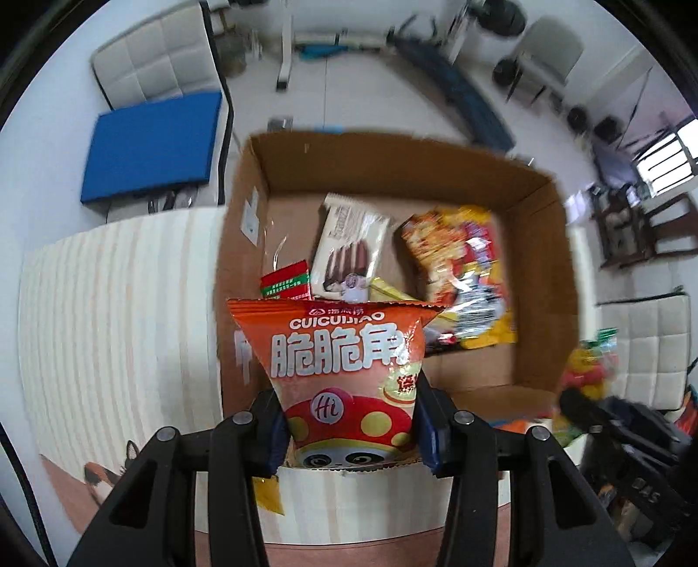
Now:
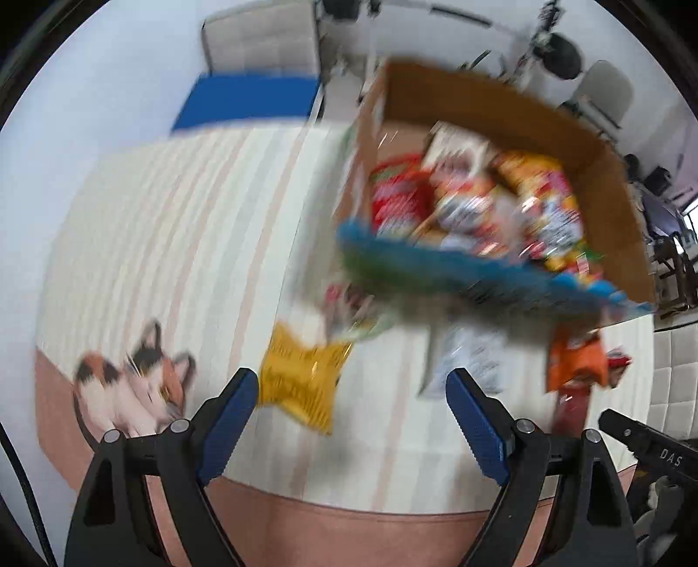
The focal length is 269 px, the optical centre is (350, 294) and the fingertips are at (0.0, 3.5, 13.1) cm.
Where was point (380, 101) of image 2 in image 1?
[252, 192]
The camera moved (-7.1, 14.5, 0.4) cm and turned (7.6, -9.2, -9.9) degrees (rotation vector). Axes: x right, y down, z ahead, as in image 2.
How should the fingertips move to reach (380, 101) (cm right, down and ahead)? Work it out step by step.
Same point in image 1: (252, 192)
Lens distortion: too large to triangulate
Estimated depth ≈ 23.3 cm
Right of the camera ≈ 3.2 cm
Down from the camera ≈ -20.6 cm
Offset = (right, down, depth) - fingertips = (3.2, -20.6, 23.3) - (0.0, 3.5, 13.1) = (3.2, -24.1, 10.2) cm
If I closed now, would that point be between the fingertips? no
